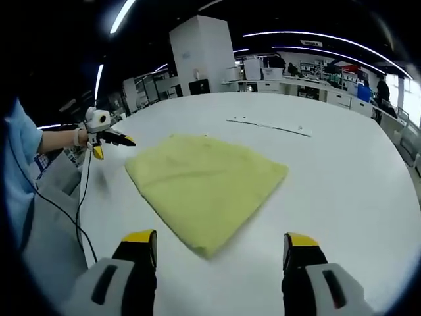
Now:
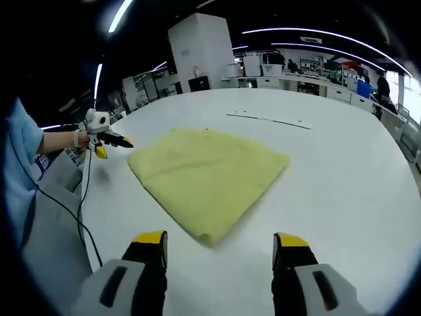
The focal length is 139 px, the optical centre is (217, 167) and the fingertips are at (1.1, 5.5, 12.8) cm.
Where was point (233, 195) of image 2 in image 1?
[230, 206]
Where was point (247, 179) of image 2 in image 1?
[245, 190]
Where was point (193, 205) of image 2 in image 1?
[191, 216]
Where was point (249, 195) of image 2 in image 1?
[247, 207]
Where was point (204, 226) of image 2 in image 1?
[201, 239]
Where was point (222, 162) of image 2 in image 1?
[220, 171]
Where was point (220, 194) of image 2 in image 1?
[218, 205]
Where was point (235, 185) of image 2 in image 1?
[232, 197]
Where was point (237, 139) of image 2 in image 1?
[236, 147]
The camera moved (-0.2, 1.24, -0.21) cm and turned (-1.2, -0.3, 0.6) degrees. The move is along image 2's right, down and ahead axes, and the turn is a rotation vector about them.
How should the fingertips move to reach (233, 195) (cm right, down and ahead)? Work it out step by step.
In image 1: (230, 206)
Lens distortion: small
With the camera's turn undone = (230, 206) rotated by (1.2, 0.3, -0.6) degrees = (231, 203)
Parallax in y = 203 - 195 = 8 px, too small to triangulate
Depth by eye ~ 19.0 cm
Right of the camera = (x - centre x) * depth / focal length = (233 - 217) * 19.0 / 139 = 2.2 cm
Down from the camera = (y - centre y) * depth / focal length = (195 - 167) * 19.0 / 139 = 3.8 cm
From the fingertips = (right, down, depth) - fingertips = (2.2, 3.8, 19.0) - (1.1, 5.5, 12.8) = (1.1, -1.7, 6.2) cm
Would closing now pinch that exact spot? no
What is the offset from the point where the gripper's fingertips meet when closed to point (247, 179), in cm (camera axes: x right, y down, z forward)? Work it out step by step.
In image 1: (245, 190)
Lens distortion: small
With the camera's turn undone = (245, 190) rotated by (1.2, 0.3, -0.6) degrees = (246, 187)
Parallax in y = 187 - 179 = 8 px, too small to triangulate
Depth by eye ~ 20.6 cm
Right of the camera = (x - centre x) * depth / focal length = (247 - 217) * 20.6 / 139 = 4.4 cm
Down from the camera = (y - centre y) * depth / focal length = (179 - 167) * 20.6 / 139 = 1.8 cm
From the fingertips = (right, down, depth) - fingertips = (4.4, 1.8, 20.6) - (1.1, 5.5, 12.8) = (3.3, -3.7, 7.8) cm
Would closing now pinch that exact spot? no
